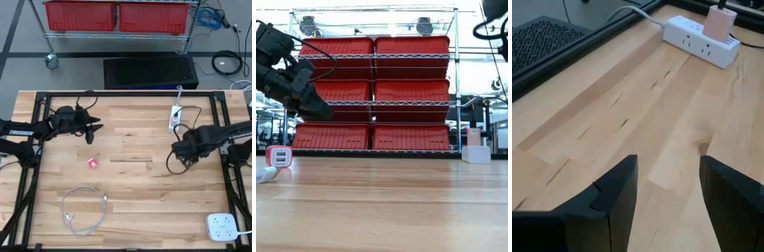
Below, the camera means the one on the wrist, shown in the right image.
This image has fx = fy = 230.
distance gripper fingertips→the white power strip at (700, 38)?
336 millimeters
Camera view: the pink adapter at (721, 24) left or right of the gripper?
right
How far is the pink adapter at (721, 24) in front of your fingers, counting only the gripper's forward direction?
298 millimeters
